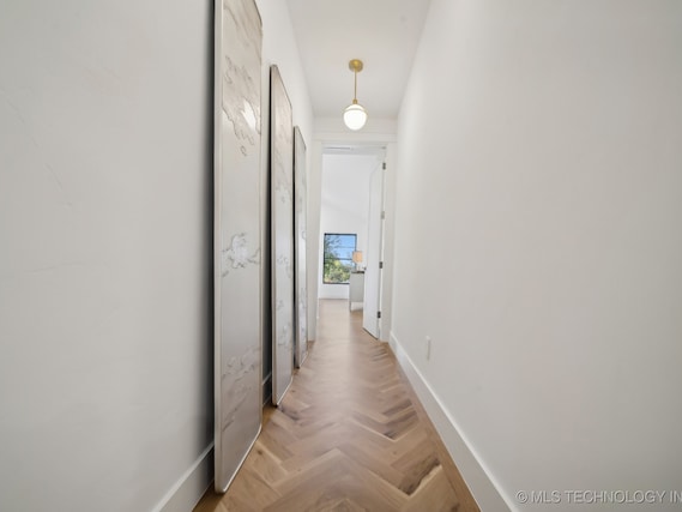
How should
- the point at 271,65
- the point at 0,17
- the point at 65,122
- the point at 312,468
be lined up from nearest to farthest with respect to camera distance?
the point at 0,17 < the point at 65,122 < the point at 312,468 < the point at 271,65

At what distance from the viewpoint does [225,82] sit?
127cm

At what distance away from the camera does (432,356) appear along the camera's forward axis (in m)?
1.98

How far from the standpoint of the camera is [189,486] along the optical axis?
1.15 m

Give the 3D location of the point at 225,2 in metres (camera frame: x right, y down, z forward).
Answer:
(-0.47, -1.04, 1.28)

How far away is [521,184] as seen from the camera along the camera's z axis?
1.02 metres

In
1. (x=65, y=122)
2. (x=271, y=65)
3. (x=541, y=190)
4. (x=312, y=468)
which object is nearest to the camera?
(x=65, y=122)

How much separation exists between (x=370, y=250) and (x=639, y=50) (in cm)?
402

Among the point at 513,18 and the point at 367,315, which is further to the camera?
the point at 367,315

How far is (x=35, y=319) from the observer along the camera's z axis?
1.98ft

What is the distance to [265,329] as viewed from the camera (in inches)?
83.6

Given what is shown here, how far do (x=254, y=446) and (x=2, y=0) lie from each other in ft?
5.91

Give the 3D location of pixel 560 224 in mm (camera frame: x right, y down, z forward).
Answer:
(598, -84, 817)

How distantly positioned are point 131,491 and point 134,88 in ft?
3.57

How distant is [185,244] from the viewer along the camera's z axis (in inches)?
43.7

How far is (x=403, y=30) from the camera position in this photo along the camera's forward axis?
8.43 feet

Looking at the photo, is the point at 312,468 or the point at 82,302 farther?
the point at 312,468

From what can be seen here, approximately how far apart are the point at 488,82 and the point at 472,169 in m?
0.37

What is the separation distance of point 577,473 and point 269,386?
1864mm

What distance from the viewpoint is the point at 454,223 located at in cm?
166

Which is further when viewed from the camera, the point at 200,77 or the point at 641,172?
the point at 200,77

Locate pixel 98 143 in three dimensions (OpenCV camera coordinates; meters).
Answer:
(-0.56, -0.26, 0.73)

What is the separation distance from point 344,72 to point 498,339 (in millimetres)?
3085
